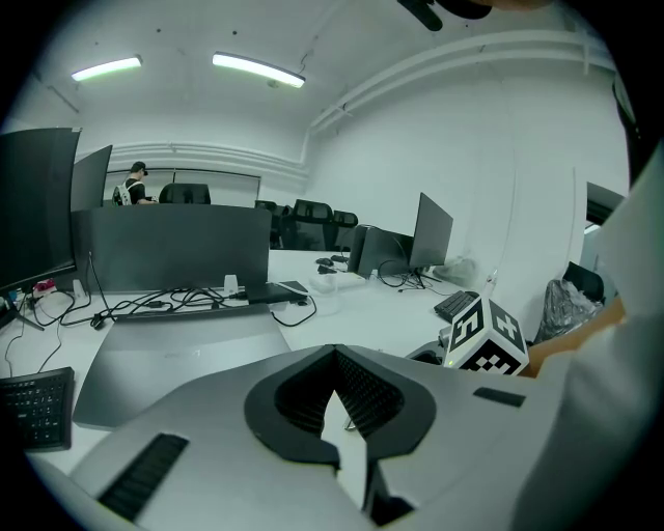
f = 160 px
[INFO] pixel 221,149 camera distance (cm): 191
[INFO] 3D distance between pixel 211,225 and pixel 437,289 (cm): 107
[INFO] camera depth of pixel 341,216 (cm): 187
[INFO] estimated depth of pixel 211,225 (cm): 35
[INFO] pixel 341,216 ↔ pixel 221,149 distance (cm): 237
